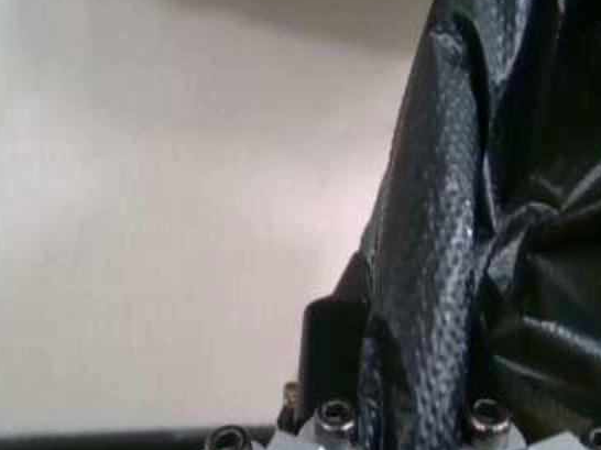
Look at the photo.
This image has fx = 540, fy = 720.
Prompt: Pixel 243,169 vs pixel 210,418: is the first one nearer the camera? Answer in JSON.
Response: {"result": true}

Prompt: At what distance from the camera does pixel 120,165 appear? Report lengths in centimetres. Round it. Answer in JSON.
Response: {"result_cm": 39}

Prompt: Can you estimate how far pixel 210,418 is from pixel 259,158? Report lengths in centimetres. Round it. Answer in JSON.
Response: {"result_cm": 23}

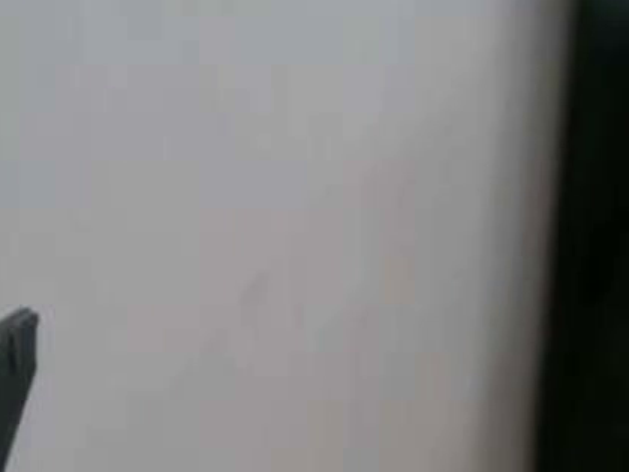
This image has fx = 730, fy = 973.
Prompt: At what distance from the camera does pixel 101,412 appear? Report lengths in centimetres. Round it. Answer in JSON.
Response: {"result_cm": 41}

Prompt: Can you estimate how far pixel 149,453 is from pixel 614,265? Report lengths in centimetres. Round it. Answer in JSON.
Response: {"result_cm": 26}

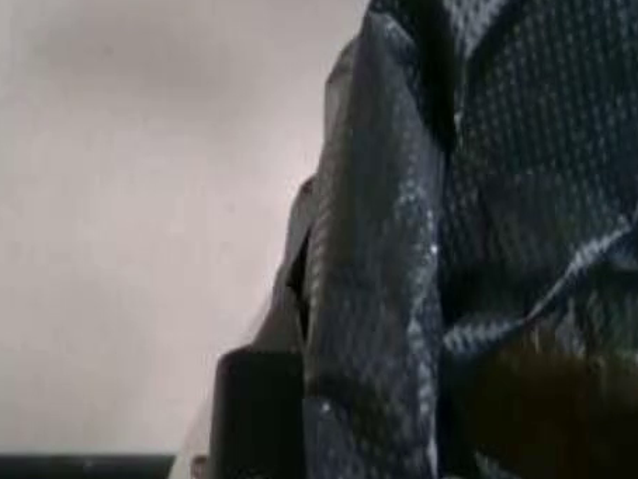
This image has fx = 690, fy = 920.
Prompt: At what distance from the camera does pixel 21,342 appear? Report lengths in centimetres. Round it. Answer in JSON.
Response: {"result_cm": 41}

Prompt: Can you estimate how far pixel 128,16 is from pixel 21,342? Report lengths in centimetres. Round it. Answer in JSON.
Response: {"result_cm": 18}

